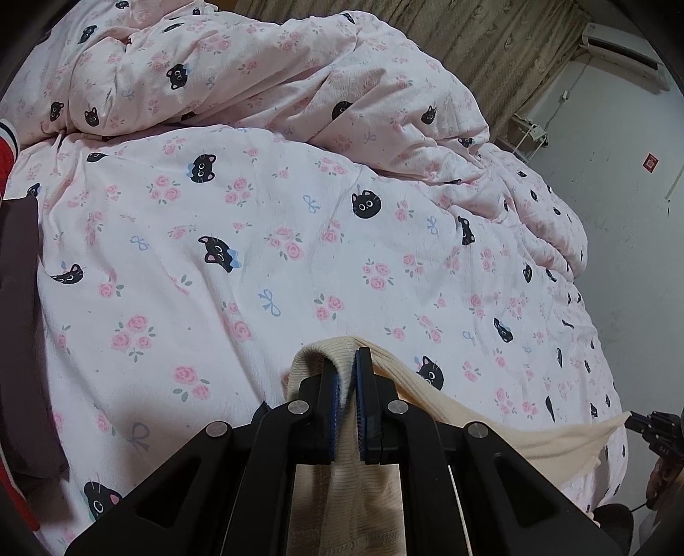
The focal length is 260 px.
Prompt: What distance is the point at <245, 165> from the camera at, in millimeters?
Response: 217 millimeters.

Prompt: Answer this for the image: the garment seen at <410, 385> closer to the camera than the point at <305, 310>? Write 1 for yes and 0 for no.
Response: 1

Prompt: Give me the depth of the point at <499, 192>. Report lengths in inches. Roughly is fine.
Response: It's 14 inches away.

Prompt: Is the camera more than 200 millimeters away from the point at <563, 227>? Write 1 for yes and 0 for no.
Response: 1

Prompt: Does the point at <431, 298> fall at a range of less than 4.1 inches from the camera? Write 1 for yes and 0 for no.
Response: 0

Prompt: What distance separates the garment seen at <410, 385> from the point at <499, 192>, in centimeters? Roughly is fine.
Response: About 38 centimeters, straight-line.

